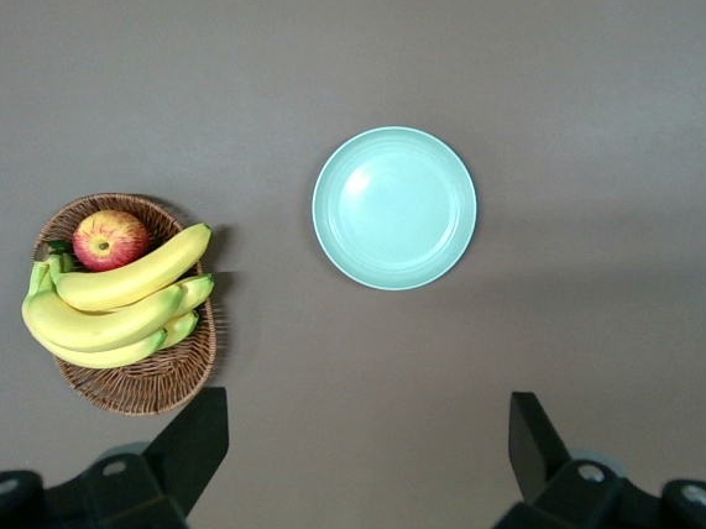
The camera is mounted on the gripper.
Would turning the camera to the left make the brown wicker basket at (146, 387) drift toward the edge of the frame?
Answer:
No
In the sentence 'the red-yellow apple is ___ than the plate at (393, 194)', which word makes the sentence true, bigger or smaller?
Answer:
Smaller
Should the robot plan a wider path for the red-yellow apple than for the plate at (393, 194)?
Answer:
No
